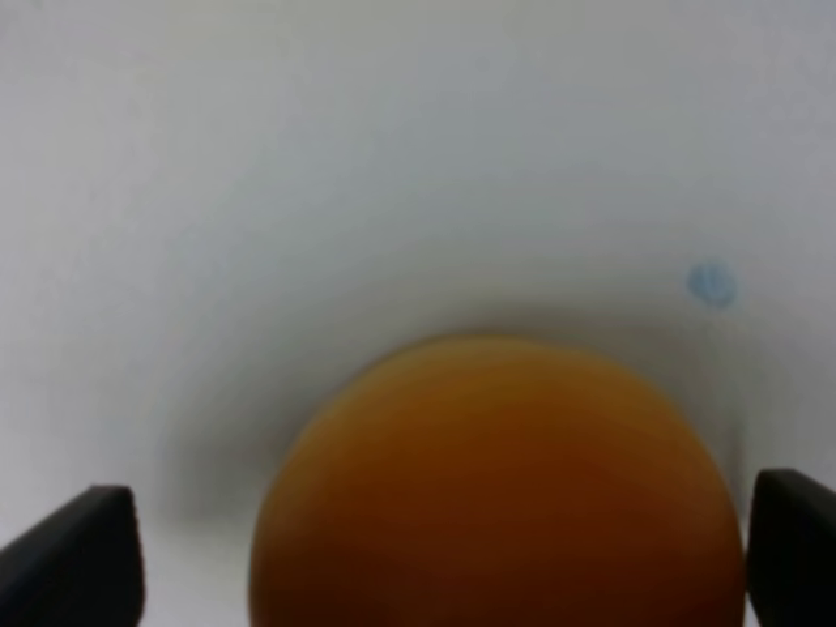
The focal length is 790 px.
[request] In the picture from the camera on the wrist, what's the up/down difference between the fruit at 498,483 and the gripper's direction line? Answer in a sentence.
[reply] The up/down move of the end effector in its own frame that lines it up with the fruit at 498,483 is 1.2 cm up.
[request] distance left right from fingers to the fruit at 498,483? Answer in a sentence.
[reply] The left/right gap between the gripper fingers and the fruit at 498,483 measures 0.8 cm to the right.
